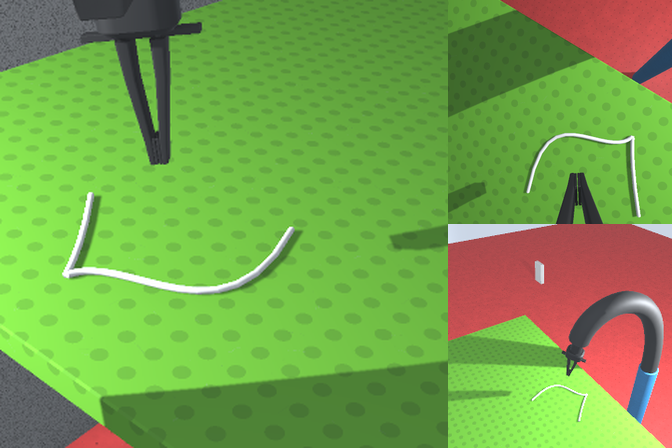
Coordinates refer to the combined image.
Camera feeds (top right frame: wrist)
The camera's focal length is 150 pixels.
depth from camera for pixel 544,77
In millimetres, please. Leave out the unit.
286
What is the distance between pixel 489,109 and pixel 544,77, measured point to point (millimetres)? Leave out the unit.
138
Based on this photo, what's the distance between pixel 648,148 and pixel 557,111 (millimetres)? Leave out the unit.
175
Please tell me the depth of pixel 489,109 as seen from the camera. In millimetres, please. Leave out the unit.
322
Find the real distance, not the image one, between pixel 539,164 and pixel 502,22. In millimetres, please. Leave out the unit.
290
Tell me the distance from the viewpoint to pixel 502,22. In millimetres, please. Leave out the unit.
304
